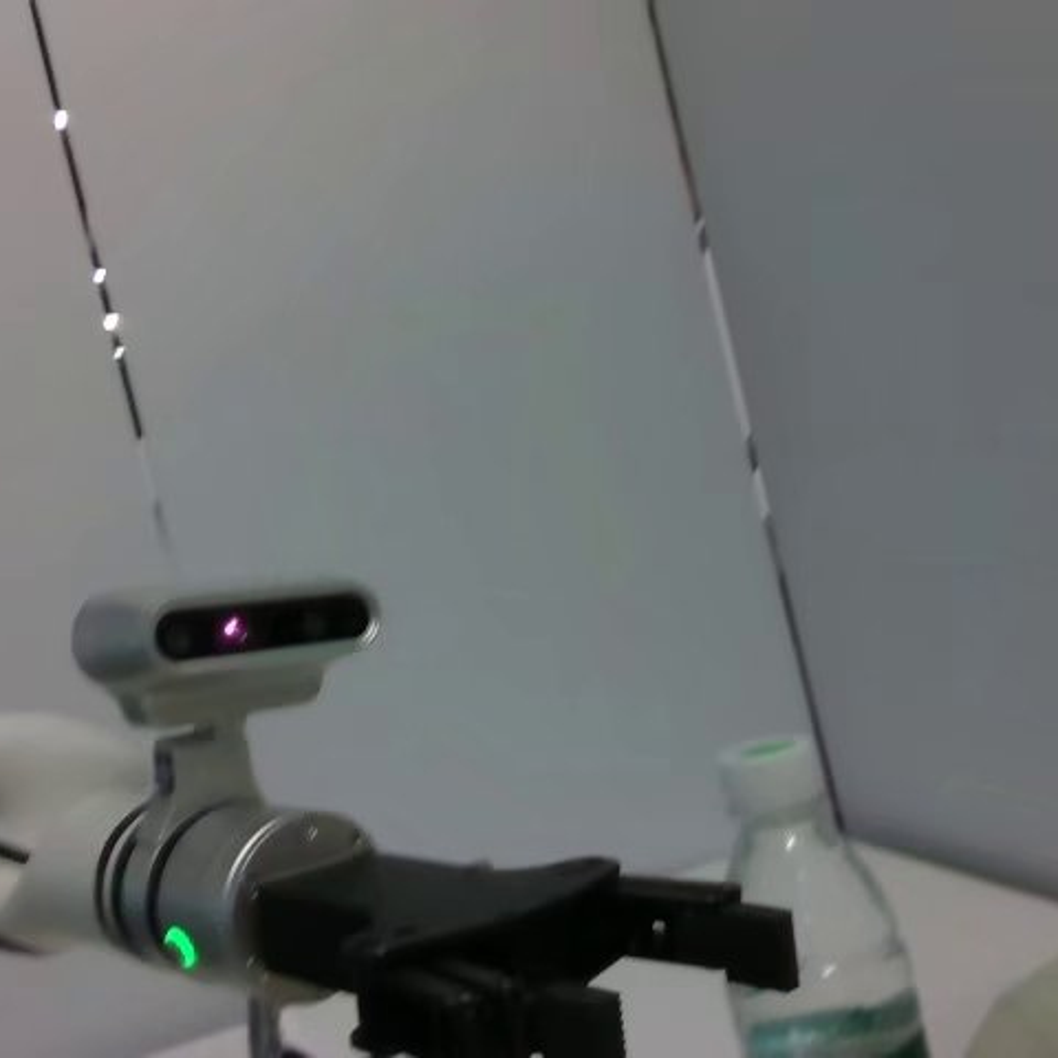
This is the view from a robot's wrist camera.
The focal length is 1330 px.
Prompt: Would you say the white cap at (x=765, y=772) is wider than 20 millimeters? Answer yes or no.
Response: yes

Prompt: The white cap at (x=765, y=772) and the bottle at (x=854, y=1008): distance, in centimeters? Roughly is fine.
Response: 8 centimeters

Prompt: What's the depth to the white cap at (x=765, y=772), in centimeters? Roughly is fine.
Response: 42 centimeters

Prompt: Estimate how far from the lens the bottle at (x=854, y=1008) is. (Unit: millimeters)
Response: 411 millimeters

